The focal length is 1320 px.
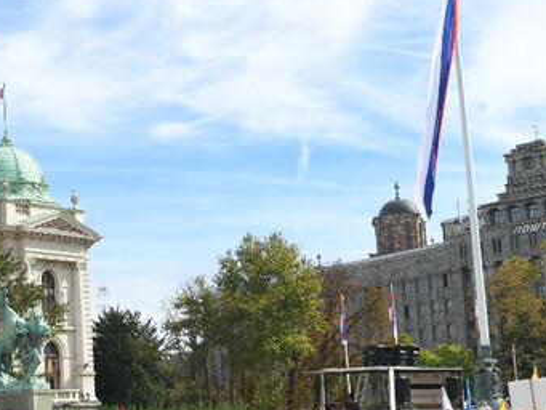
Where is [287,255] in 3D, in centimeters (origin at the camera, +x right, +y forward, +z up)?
(64, 6148, -234)

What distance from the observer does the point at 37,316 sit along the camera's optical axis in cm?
3904

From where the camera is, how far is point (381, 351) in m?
38.6

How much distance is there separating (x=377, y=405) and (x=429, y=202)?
61.2 feet

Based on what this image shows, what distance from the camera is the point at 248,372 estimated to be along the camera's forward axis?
6579cm

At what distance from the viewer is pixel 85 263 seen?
72.2m

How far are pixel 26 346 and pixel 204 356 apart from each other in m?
26.8

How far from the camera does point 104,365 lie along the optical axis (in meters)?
69.2

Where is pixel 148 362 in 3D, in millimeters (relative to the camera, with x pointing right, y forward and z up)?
(-6589, 69165, -8290)

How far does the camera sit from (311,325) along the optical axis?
62264mm

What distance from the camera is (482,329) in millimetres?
27126

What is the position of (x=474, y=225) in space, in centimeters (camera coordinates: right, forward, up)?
(442, 2929, -44)

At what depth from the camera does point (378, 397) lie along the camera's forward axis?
4331 cm

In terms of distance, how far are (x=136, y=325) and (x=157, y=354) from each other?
191 centimetres

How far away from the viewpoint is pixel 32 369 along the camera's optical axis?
1521 inches
